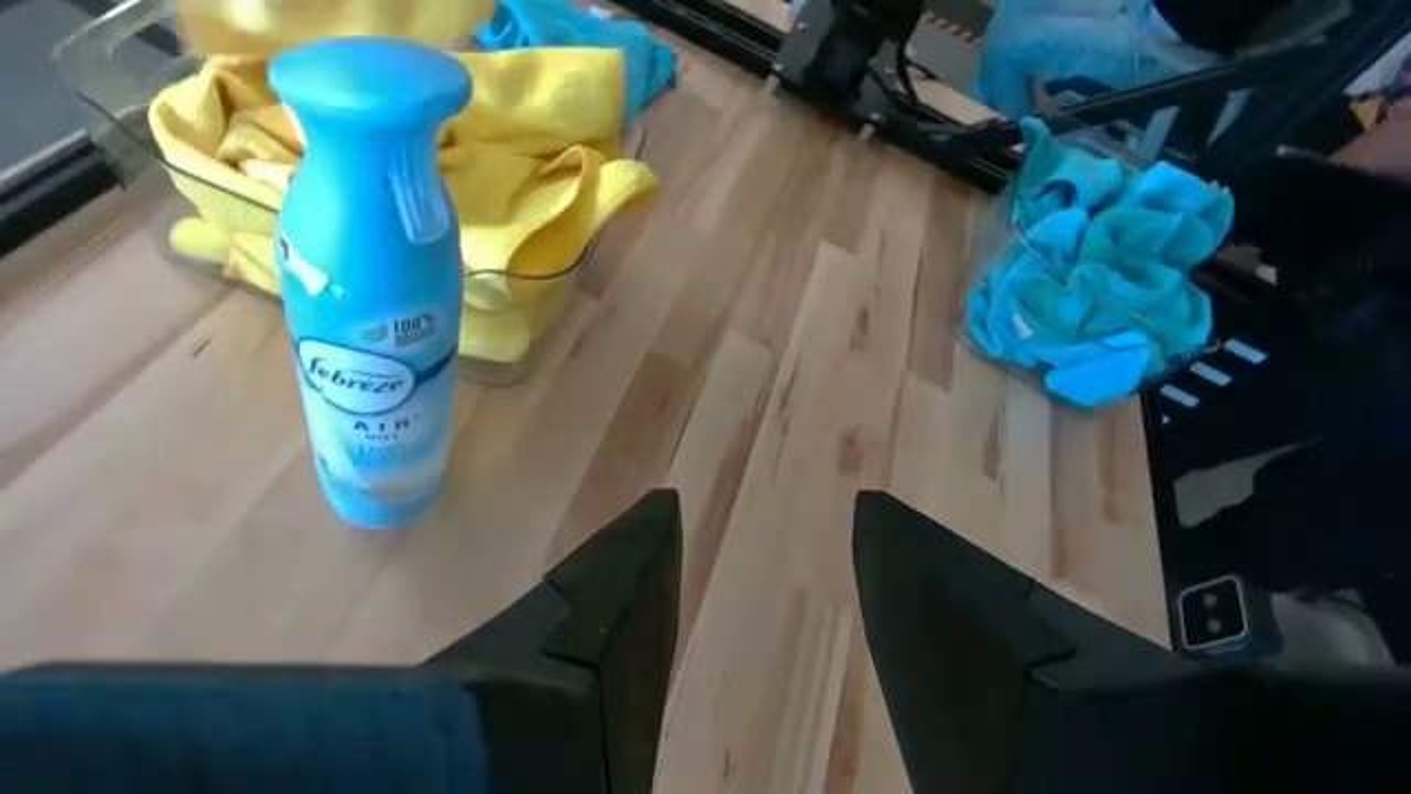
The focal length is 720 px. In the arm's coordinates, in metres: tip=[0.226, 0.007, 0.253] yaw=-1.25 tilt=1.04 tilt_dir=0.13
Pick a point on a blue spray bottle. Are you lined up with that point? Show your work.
Blue spray bottle: pixel (378, 287)
Where the gripper would land, going straight down: below the image
Error right in the image: about -0.091 m
Error up in the image: about 0.110 m
Image right, in the arm's axes = (cos(yaw), sin(yaw)) = (cos(-1.25), sin(-1.25)) = (0.315, -0.949)
Image up, in the arm's axes = (-sin(yaw), cos(yaw)) = (0.949, 0.315)
Move = error right * image right + error up * image up = -0.091 * (0.315, -0.949) + 0.110 * (0.949, 0.315) = (0.076, 0.121) m
Target = tip + move = (0.226, 0.007) + (0.076, 0.121) = (0.302, 0.128) m
Distance to move = sqrt(0.076^2 + 0.121^2) = 0.143 m
Lined up (within 0.02 m)? 0.143 >= 0.02, so no
